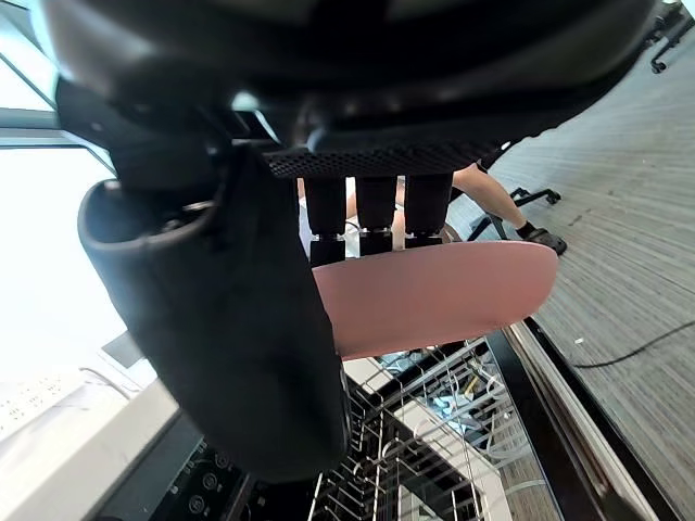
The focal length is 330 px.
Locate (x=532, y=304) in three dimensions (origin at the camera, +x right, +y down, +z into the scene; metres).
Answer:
(0.072, 0.016, 0.131)

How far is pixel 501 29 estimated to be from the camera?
4.0cm

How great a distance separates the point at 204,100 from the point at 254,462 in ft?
0.24

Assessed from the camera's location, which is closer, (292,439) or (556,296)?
(292,439)

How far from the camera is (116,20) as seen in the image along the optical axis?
37 mm

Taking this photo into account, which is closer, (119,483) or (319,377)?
(319,377)

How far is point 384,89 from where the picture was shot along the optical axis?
0.148ft

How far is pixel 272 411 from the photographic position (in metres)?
0.07

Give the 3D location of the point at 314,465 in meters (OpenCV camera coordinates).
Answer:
(-0.009, 0.049, 0.081)

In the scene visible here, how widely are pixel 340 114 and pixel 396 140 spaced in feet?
0.04

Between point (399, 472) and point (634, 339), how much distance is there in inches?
28.12

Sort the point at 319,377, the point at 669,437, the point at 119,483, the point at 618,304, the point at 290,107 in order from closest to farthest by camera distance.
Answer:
the point at 290,107, the point at 319,377, the point at 119,483, the point at 669,437, the point at 618,304

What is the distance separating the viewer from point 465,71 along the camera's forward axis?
0.04 metres

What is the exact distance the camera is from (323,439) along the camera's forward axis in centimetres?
7.9

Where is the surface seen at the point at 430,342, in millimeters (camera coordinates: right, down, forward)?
(28, 28, 118)

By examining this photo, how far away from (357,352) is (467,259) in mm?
48

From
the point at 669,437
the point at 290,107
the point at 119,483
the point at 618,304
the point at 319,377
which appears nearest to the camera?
the point at 290,107

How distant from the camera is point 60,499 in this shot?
9.18 inches

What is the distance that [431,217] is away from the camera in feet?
0.40

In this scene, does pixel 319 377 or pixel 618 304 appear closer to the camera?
pixel 319 377

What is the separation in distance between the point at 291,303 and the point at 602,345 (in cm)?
111.0

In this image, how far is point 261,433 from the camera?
0.07 meters

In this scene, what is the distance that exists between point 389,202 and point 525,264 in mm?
56
